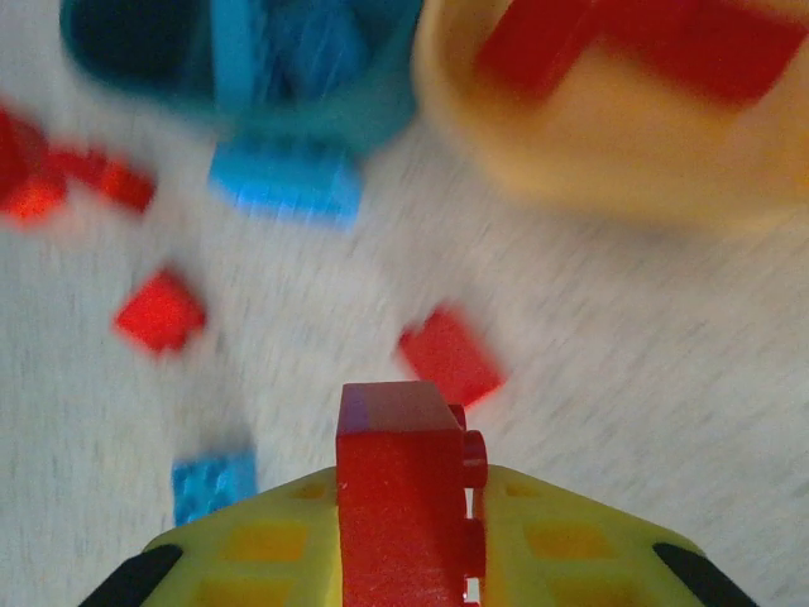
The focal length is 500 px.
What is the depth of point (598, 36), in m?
0.203
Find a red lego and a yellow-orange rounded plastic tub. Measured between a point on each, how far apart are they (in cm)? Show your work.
Red lego: pixel (445, 354), depth ≈ 20.4 cm
Yellow-orange rounded plastic tub: pixel (622, 144), depth ≈ 21.1 cm
Difference across the image ≈ 11.8 cm
Depth difference = 21.1 - 20.4 = 0.7 cm
Total distance = √(difference across the image² + depth difference²) = √(11.8² + 0.7²) = 11.8 cm
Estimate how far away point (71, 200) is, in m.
0.282
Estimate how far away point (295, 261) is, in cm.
24.3
